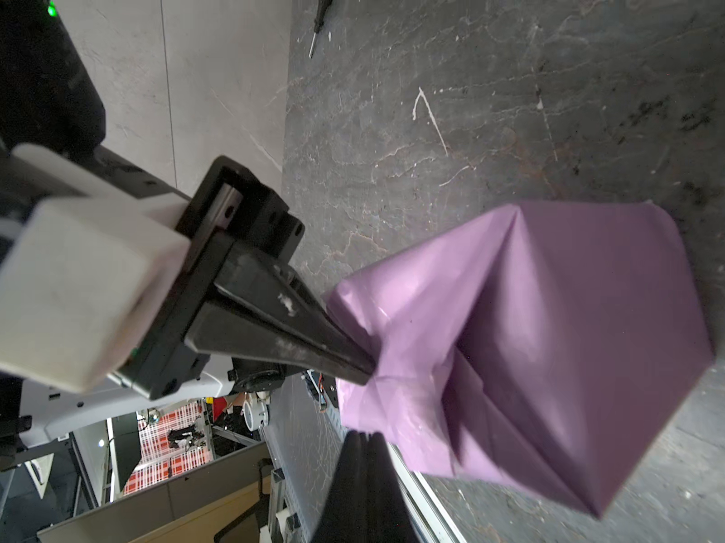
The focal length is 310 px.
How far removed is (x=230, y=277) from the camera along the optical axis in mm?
127

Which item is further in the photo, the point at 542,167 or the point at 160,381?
the point at 542,167

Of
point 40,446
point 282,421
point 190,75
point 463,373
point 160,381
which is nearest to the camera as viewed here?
point 463,373

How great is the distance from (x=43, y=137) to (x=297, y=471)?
0.72m

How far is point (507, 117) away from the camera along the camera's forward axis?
0.694ft

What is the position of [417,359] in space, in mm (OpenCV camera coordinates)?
(18, 27, 101)

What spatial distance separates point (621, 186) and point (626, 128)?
2.8cm

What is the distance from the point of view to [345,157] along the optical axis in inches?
15.53

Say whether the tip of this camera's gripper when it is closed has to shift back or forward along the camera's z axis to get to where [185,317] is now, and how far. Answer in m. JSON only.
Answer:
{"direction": "forward", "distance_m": 0.031}

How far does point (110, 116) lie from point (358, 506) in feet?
2.17

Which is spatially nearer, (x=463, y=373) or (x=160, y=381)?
(x=463, y=373)

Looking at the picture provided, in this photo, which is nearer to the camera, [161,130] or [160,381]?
[160,381]

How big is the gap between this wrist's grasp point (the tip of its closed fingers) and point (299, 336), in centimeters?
5.4

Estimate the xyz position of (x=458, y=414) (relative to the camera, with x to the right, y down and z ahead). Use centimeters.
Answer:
(2.9, 4.0, 9.1)

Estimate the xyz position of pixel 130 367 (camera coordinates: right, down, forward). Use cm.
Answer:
(-9.3, 3.6, 12.4)

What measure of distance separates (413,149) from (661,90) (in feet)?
0.58

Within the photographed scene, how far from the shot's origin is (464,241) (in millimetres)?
93

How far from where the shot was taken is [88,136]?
13.8 cm

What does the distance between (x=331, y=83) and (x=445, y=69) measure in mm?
205

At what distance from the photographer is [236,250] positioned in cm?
12.8

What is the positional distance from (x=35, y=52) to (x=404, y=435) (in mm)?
184

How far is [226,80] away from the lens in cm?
55.6

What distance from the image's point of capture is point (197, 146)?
1.904ft

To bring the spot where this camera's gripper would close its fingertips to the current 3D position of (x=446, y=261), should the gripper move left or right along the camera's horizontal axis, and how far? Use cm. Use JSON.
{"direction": "right", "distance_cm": 2.7}

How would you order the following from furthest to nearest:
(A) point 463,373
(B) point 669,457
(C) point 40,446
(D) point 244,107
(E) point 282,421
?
(E) point 282,421 → (D) point 244,107 → (C) point 40,446 → (B) point 669,457 → (A) point 463,373

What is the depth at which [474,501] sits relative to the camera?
0.27 m

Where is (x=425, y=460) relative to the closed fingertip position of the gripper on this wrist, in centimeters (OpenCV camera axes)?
(2.2, 1.0, 0.9)
